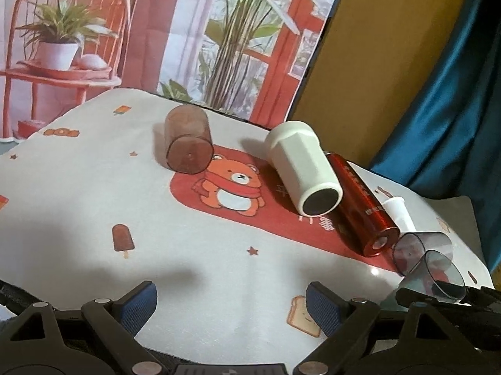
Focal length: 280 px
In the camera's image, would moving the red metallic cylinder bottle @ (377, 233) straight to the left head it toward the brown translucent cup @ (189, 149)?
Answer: Yes.
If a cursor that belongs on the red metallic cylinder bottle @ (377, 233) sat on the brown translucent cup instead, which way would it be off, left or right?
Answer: Left.
